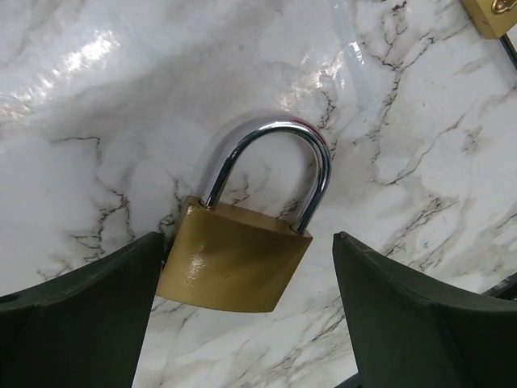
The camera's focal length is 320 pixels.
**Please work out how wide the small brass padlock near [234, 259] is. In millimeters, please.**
The small brass padlock near [234, 259]: about 60 mm.

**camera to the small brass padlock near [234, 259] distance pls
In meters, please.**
Around 0.147 m.

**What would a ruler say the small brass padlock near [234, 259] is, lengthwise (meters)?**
0.097 m.

